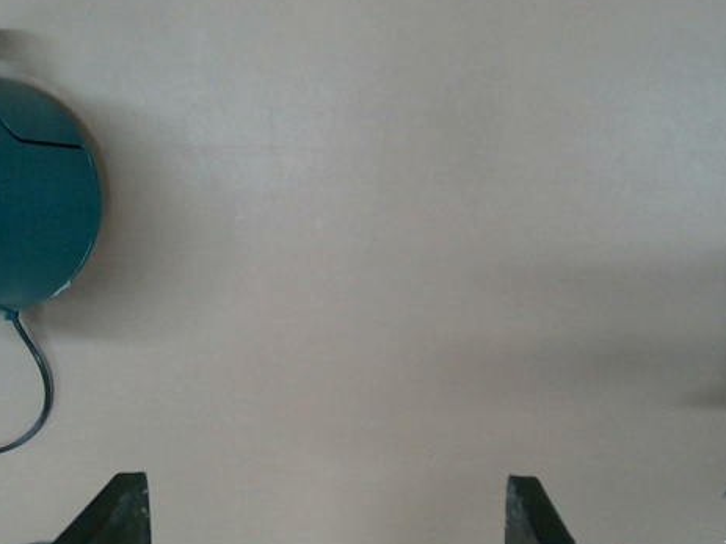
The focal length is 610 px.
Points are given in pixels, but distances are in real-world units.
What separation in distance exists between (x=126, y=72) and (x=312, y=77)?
0.18 metres

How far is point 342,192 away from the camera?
0.59 meters

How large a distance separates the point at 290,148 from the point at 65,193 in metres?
0.21

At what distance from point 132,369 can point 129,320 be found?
0.05 metres

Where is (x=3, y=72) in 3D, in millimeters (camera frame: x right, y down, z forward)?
(-354, -196, 600)

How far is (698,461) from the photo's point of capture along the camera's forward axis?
24.03 inches

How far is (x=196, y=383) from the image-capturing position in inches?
24.92

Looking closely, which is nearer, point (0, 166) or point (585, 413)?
point (0, 166)

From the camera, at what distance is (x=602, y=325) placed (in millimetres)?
597

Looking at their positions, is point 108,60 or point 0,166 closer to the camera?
point 0,166

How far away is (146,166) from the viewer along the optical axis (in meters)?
0.60

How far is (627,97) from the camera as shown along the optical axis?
56.7cm

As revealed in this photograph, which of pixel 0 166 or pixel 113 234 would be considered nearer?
pixel 0 166

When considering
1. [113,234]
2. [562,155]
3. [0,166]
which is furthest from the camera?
[113,234]

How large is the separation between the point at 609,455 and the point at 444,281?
24.9 cm

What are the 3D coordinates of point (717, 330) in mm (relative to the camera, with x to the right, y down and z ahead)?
(348, 57, 590)

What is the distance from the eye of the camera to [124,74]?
0.59 m

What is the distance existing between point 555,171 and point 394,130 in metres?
0.16

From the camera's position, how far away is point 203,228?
0.61 meters

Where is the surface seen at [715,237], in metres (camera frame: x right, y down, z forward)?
(0.339, -0.033, 0.579)

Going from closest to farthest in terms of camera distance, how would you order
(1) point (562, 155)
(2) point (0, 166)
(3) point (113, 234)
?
(2) point (0, 166) < (1) point (562, 155) < (3) point (113, 234)

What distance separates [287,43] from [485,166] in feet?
0.72

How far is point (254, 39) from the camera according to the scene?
580mm
